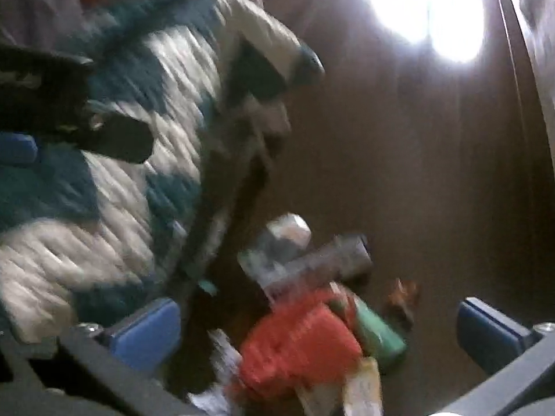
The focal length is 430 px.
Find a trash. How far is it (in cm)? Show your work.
Location: (282, 242)
Opposite edges: (240, 266), (307, 225)
Apparent size = √((307 − 240)² + (266 − 225)²) = 79 px
Real size ≈ 12.5 cm
Distance = focal length × real size ÷ apparent size = 430 × 12.5 ÷ 79 = 68.0 cm
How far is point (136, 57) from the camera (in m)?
0.437
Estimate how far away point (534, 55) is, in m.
0.605
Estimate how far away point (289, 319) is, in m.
0.559
